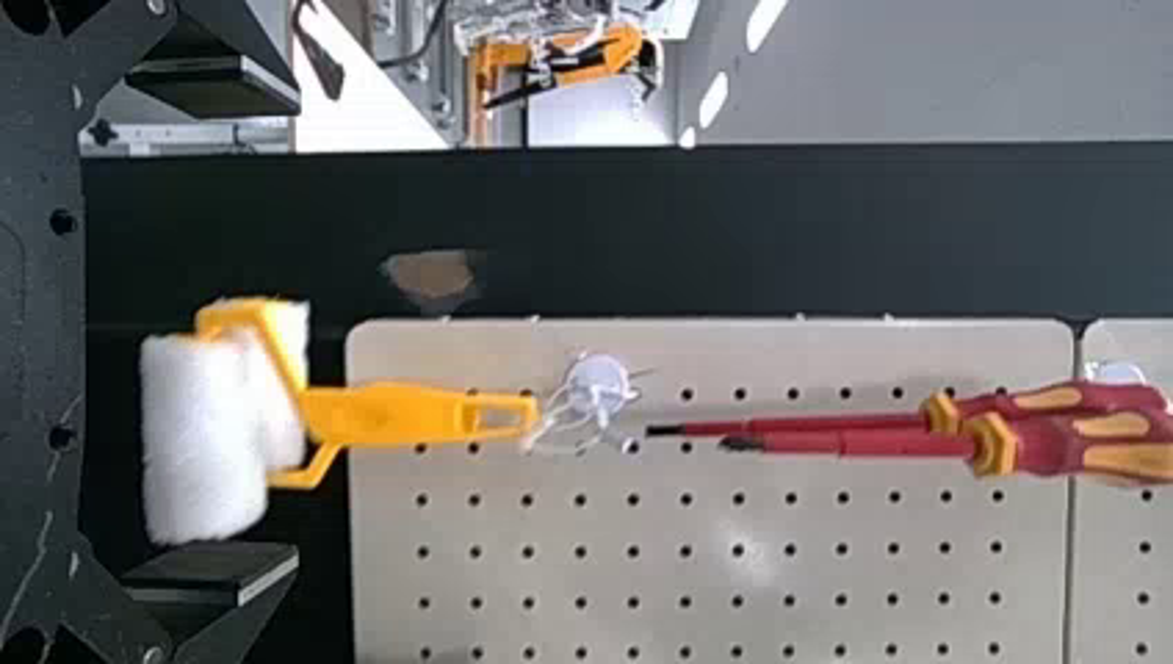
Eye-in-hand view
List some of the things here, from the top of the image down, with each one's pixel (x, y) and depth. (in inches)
- clear plastic hook: [1124, 372]; 12.8 in
- clear plastic hook: [596, 388]; 12.6 in
- red screwdriver: [944, 413]; 10.2 in
- red screwdriver: [1124, 446]; 8.8 in
- white perforated pegboard: [668, 549]; 13.1 in
- white perforated pegboard: [1121, 593]; 13.2 in

